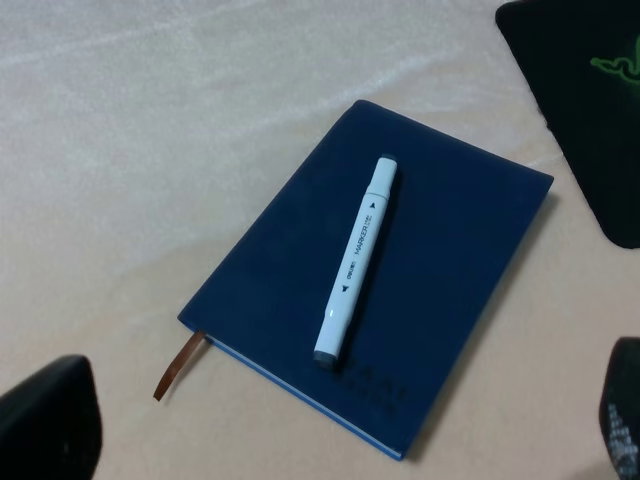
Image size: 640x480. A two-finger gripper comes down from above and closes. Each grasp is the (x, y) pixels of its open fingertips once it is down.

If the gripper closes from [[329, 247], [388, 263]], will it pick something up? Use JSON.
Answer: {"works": true}

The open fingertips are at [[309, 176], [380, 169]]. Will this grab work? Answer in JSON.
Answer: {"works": false, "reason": "finger_hits_object"}

